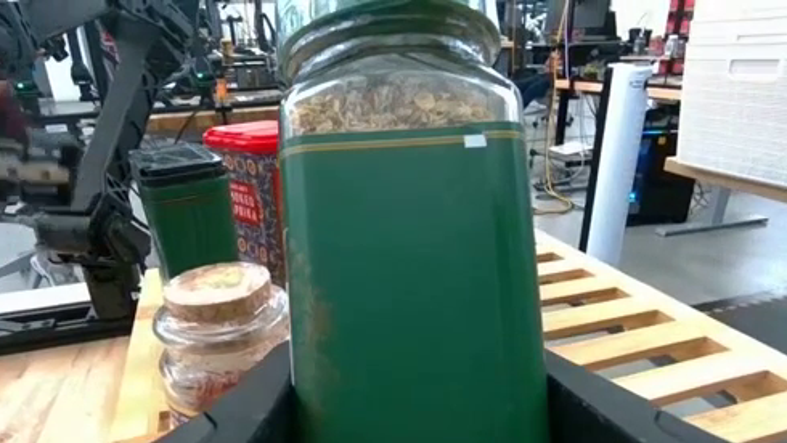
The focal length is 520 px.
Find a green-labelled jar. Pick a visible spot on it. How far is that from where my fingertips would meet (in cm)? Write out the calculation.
Where the fingertips would meet: pixel (411, 377), depth: about 10.9 cm
Green-labelled jar: pixel (415, 289), depth: about 8.3 cm
Forward = object depth - fingertip depth = 8.3 - 10.9 = -2.6 cm
Right of the fingertips: about -0.2 cm
Down from the fingertips: about -1.8 cm
Distance = sqrt(forward^2 + right^2 + down^2) = sqrt((-2.6)^2 + (-0.2)^2 + (-1.8)^2) = 3.2 cm
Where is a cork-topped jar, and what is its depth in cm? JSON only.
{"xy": [219, 334], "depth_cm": 14.1}
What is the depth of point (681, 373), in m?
0.204
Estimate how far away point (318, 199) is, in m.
0.085
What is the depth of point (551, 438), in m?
0.088
